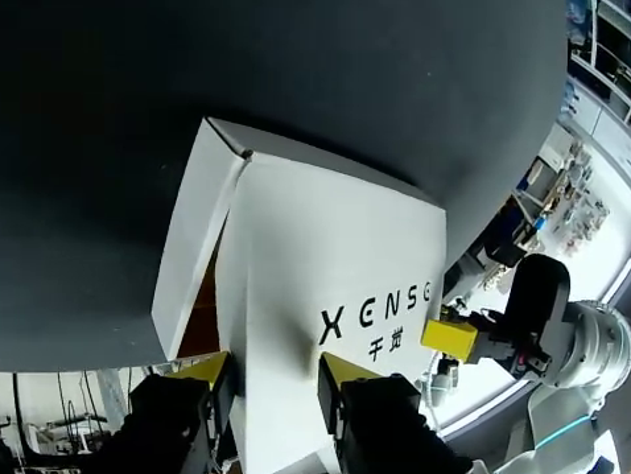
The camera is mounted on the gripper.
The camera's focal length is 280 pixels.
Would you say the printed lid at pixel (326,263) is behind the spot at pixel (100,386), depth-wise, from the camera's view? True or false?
false
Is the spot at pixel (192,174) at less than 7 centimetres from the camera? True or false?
false
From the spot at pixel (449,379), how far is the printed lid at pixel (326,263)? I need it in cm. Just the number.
148.4
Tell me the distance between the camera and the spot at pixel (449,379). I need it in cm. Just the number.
120.0
